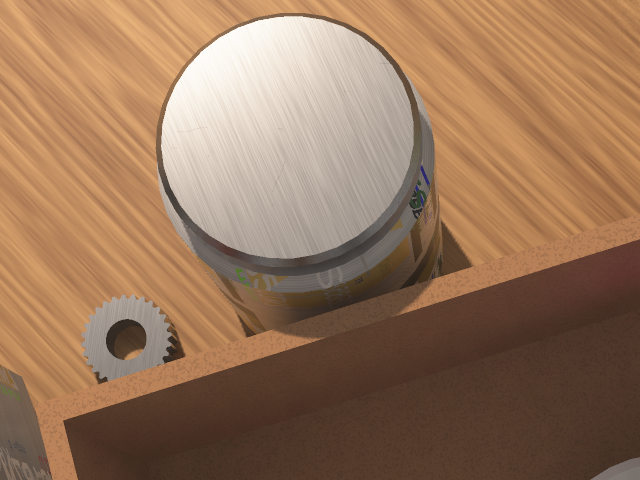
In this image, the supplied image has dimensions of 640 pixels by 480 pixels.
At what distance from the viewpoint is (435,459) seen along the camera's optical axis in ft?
1.782

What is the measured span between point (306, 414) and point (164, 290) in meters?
0.072

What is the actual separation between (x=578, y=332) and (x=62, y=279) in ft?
0.634

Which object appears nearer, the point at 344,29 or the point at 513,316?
the point at 344,29

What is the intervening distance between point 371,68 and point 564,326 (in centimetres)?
14.9

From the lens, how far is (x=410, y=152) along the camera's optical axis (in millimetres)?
427

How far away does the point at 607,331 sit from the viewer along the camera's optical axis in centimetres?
54.8

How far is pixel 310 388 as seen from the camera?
50.7cm

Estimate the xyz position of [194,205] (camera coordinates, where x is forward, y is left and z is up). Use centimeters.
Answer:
(42.9, 3.5, 1.0)

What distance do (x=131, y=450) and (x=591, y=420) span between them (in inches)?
6.38

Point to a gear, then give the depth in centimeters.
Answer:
(123,319), 55.7 centimeters

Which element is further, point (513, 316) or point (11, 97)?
point (11, 97)

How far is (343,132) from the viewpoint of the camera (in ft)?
1.411

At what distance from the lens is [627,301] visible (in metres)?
0.527

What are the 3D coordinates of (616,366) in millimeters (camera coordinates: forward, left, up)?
(545, -106, -45)

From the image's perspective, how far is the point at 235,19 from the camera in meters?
0.596

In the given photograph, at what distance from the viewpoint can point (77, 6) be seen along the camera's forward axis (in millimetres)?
604
